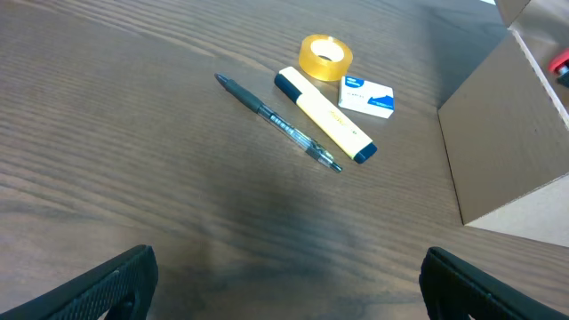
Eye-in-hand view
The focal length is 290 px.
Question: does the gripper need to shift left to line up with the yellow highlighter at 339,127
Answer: No

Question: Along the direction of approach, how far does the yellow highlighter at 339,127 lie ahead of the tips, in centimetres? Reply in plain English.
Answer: Along the tool axis, the yellow highlighter at 339,127 sits beyond the tool tip by 16.9 centimetres.

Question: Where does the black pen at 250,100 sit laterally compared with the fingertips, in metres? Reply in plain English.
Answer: The side-to-side move that centers the gripper on the black pen at 250,100 is 0.032 metres left.

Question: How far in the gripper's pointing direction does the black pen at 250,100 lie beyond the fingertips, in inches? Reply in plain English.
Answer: Along the gripper's pointing direction, the black pen at 250,100 lies ahead of the fingertips by 7.1 inches.

